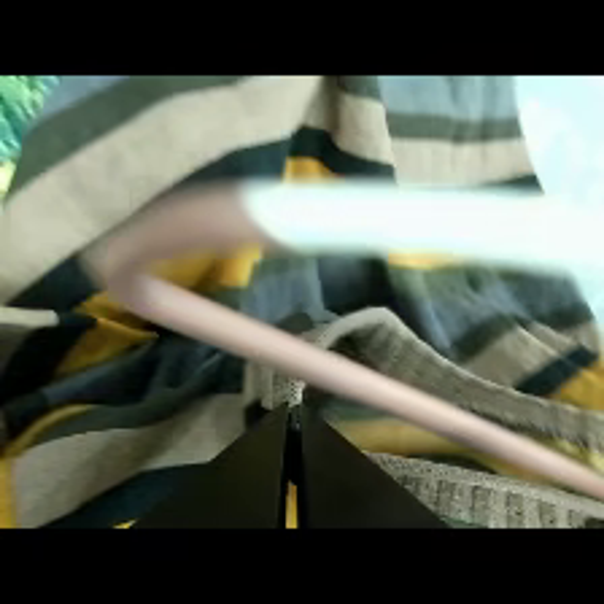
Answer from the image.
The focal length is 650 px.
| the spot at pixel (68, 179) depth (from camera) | 0.195 m |
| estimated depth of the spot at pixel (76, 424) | 0.197 m |
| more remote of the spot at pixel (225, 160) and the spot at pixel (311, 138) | The spot at pixel (311, 138) |
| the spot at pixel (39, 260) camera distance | 0.195 m |
